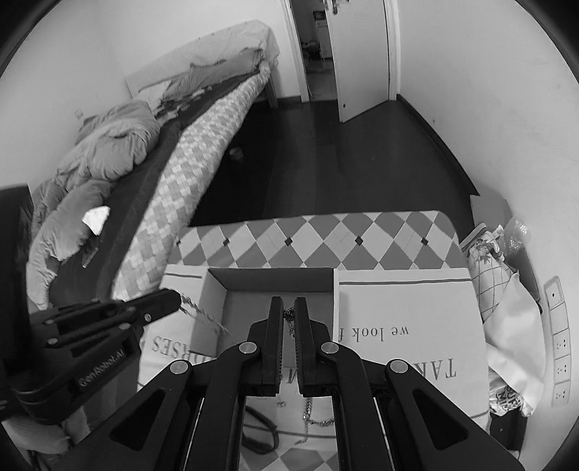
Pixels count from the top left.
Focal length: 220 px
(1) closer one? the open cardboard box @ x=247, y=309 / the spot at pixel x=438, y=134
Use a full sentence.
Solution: The open cardboard box @ x=247, y=309 and the spot at pixel x=438, y=134 differ in depth, and the closer of them is the open cardboard box @ x=247, y=309.
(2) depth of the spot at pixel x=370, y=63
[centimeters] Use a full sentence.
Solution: From the viewpoint of this photo, the spot at pixel x=370, y=63 is 123.7 cm away.
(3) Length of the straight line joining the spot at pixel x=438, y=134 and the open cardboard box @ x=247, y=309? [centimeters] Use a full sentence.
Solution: The 3D distance between the spot at pixel x=438, y=134 and the open cardboard box @ x=247, y=309 comes to 158.7 cm.
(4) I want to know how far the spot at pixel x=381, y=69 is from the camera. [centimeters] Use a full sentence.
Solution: Relative to the camera, the spot at pixel x=381, y=69 sits at a depth of 134.6 cm.
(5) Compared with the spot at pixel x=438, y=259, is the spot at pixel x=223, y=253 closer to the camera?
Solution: Nope
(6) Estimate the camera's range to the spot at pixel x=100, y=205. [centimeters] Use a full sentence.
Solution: The distance from the camera to the spot at pixel x=100, y=205 is 53.5 cm.
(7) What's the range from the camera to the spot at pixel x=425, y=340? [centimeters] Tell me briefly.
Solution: The depth of the spot at pixel x=425, y=340 is 25.2 cm.
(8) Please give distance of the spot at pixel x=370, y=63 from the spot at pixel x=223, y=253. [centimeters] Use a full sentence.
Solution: distance from the spot at pixel x=370, y=63 to the spot at pixel x=223, y=253 is roughly 185.6 cm
